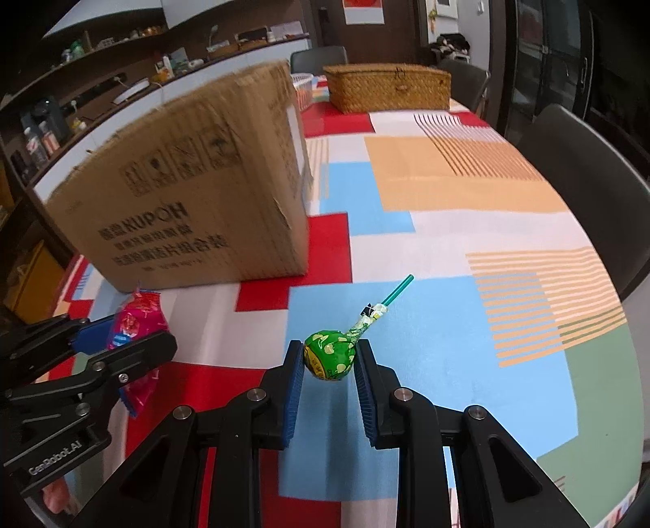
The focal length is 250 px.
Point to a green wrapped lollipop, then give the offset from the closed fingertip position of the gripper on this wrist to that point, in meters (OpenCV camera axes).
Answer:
(330,354), offset (-0.001, -0.005, -0.026)

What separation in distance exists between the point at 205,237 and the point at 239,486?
152 millimetres

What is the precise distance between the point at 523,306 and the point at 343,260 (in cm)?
15.8

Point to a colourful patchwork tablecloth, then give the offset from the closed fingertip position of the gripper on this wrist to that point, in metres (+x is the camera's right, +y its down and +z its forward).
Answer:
[426,195], offset (0.103, -0.127, 0.114)

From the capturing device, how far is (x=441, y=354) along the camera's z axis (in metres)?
0.151

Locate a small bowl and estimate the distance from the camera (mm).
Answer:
[302,83], 398 mm

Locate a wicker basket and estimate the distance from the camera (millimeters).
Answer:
(387, 87), 374 millimeters

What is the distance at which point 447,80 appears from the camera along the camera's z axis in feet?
1.165

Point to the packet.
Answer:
(136, 321)

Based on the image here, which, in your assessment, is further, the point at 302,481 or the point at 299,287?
the point at 299,287

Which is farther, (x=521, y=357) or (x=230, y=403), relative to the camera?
(x=521, y=357)

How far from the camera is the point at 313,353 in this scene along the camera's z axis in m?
0.106

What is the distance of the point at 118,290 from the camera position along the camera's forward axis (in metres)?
0.216

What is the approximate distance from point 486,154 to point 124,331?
452 millimetres

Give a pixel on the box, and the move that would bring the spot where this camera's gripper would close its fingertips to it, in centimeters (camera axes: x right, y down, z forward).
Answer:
(191,203), offset (-8.4, -8.3, 0.1)

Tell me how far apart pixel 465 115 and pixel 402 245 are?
0.435 m

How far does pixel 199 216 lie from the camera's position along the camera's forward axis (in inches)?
5.50

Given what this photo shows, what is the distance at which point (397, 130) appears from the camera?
345mm

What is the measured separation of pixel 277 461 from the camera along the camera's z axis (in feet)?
0.408

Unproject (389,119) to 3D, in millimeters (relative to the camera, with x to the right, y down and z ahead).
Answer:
(111, -294, 380)

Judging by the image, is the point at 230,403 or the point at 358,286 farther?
the point at 358,286

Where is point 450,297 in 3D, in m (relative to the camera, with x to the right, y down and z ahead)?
(0.092, 0.013, 0.173)

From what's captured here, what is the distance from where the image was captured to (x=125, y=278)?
19.5cm
